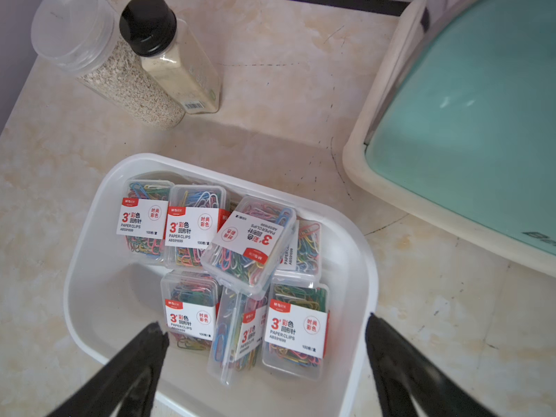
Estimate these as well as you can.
The storage box seen at (83, 274) sits 20.6 centimetres from the camera.
Seen from the camera, the paper clips seen at (250, 245) lies at a depth of 17.1 centimetres.
Comparing the point at (185, 343) and the point at (405, 146), the smaller distance from the camera belongs to the point at (405, 146).
Taking the point at (181, 334) as the reference, the point at (22, 371) is farther away by 5.8 centimetres.
Taking depth into account, the paper clips seen at (250, 245) and the point at (95, 64) are 18.2 centimetres apart.
